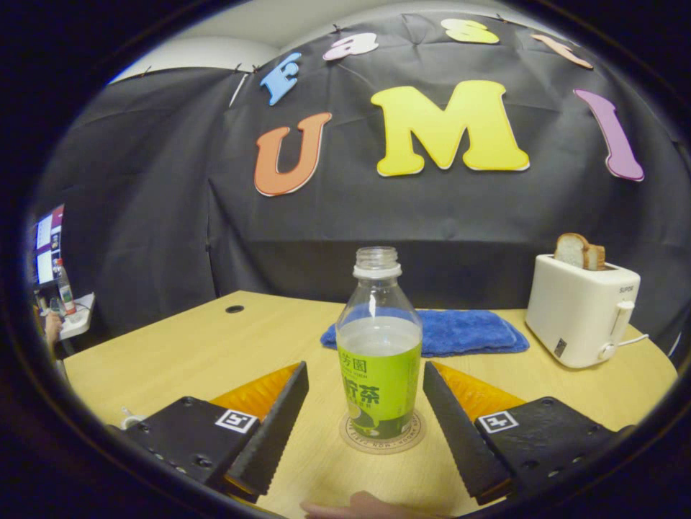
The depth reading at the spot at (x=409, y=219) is 490mm.
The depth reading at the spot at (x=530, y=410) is 52mm.
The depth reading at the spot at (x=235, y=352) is 359mm.
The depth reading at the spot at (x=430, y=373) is 128mm.
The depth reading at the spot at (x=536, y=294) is 317mm.
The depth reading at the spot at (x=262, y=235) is 754mm.
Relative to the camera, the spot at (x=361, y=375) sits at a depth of 135mm.
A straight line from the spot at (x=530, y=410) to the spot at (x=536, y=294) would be 385mm long.
